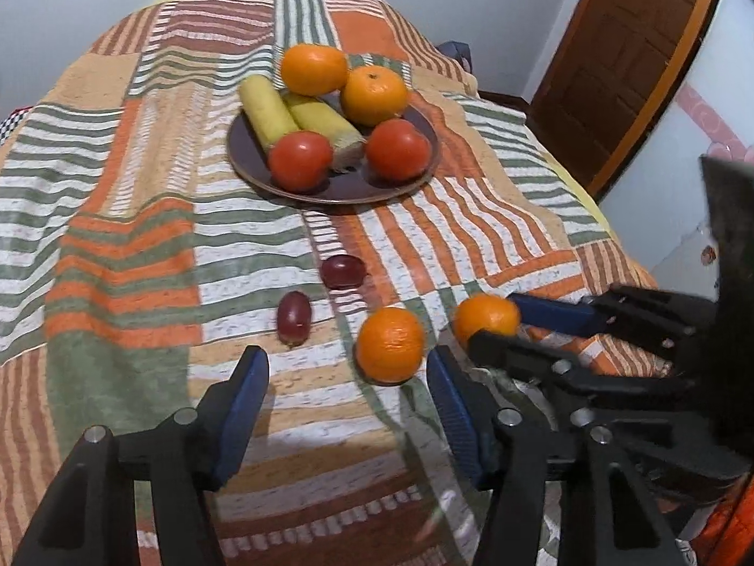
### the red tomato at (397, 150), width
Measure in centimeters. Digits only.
4.9

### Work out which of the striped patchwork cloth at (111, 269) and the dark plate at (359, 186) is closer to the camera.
striped patchwork cloth

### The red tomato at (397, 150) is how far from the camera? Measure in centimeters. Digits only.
23.0

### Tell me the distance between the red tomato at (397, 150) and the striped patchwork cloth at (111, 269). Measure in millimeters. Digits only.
222

